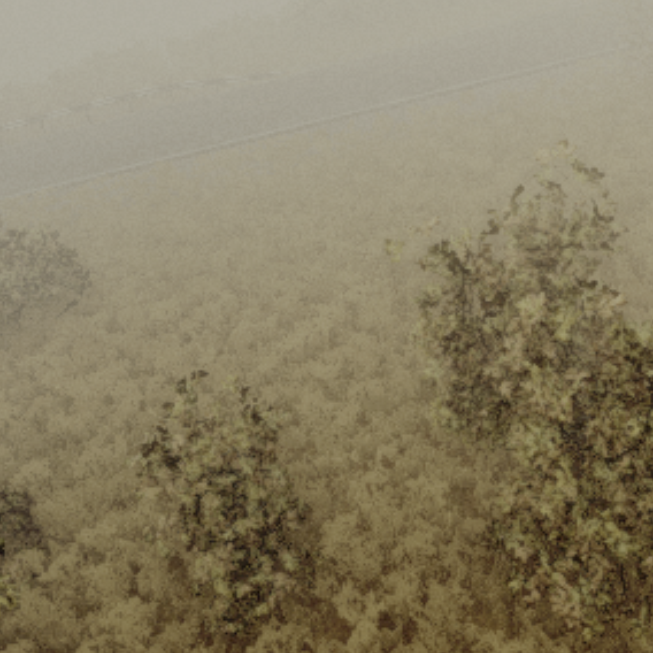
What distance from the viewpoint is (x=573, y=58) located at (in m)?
24.0

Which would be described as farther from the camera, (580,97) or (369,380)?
(580,97)

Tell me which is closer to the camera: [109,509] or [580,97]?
[109,509]

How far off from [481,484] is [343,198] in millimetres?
10325

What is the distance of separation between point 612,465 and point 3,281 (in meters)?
14.7

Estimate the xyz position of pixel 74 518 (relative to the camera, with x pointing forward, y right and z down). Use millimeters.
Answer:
(12019, -3777, 2784)

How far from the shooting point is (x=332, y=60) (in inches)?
1264

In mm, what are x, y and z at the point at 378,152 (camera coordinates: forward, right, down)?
(21373, 1575, -5280)

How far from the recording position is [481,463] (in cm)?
1072

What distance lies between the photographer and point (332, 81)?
93.0 ft

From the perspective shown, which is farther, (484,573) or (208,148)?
(208,148)

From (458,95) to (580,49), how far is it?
16.0ft

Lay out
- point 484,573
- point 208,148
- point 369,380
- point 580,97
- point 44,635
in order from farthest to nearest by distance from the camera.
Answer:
point 208,148 → point 580,97 → point 369,380 → point 44,635 → point 484,573

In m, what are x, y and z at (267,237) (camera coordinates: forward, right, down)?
(18.61, -1.44, -2.36)

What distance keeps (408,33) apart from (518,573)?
29.3m

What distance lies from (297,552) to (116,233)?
1352 cm

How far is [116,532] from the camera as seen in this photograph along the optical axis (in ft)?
38.3

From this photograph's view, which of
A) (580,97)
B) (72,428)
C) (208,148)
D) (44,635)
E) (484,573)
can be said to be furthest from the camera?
(208,148)

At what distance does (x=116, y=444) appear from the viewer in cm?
1305

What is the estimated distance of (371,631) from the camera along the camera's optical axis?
30.0 feet

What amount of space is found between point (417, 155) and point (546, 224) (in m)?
11.2

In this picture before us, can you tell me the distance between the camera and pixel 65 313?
18187 millimetres
